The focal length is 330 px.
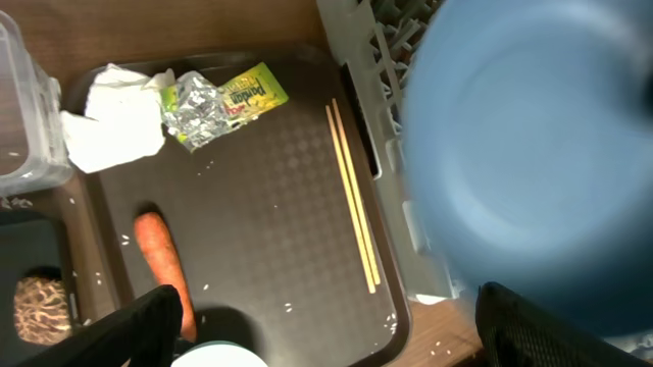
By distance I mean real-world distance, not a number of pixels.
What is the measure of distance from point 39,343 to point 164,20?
1.116 ft

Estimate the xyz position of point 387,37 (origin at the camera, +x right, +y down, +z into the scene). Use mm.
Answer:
(79, -199, 449)

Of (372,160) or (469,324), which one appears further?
(469,324)

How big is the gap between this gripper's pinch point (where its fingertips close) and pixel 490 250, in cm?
14.3

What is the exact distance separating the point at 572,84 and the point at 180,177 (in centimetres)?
34.7

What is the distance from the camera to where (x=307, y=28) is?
0.426 metres

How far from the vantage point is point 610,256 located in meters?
0.189

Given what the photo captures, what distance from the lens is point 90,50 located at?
340 millimetres

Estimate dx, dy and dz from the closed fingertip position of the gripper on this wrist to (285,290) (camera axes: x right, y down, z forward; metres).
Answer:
(-0.049, 0.088, 0.283)

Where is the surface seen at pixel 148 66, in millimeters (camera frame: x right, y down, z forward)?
(-193, -125, 351)

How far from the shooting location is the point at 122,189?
335 millimetres

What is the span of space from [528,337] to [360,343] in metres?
0.366

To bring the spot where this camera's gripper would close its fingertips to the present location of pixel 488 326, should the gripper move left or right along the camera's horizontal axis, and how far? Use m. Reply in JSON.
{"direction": "right", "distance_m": 0.044}

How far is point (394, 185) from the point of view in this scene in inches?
15.08

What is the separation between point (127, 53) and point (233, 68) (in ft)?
0.361

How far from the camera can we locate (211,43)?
382mm

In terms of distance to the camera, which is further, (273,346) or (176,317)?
(273,346)

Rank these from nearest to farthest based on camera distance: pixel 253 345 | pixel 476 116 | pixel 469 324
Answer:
pixel 476 116 → pixel 253 345 → pixel 469 324

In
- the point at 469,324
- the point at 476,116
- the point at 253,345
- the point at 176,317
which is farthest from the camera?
the point at 469,324

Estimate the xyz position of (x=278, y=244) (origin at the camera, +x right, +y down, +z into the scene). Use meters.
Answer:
(-0.059, 0.069, 0.381)

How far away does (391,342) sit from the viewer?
1.361ft

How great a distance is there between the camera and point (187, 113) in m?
0.348

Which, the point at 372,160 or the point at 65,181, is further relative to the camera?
the point at 372,160

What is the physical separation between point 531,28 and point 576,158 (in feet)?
0.269

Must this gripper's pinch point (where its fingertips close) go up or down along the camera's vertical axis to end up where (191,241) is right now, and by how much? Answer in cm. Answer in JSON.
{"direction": "down", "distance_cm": 2.7}

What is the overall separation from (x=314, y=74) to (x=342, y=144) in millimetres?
94

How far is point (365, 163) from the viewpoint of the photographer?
1.365ft
